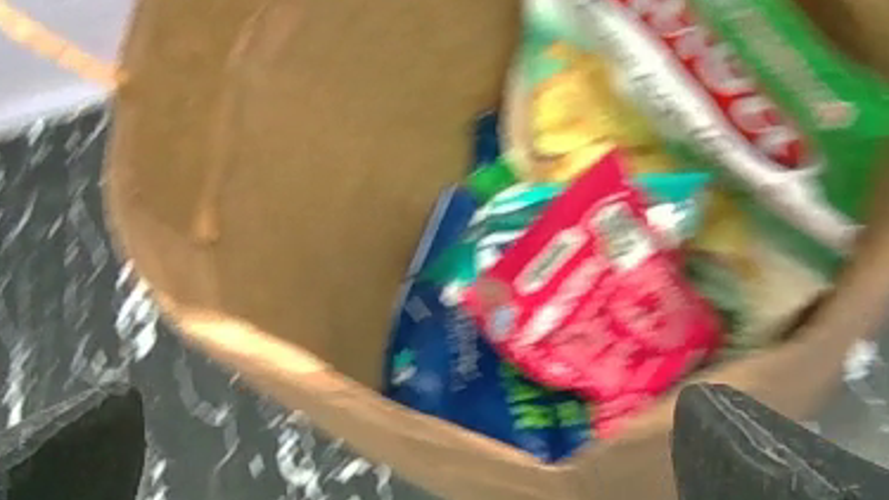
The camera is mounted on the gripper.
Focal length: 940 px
- Which way along the left-right axis of the frame is the red packet near (x=586, y=304) from the hand? Answer in JSON.
- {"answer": "right"}
- Answer left or right: which side of the green packet near (x=707, y=48) is the hand on in the photo? Answer in JSON.
- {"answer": "left"}
- The green packet near (x=707, y=48) stays where it is. Does the red packet near (x=586, y=304) need to move up or down in the image to get there? Answer in JSON.
- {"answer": "up"}
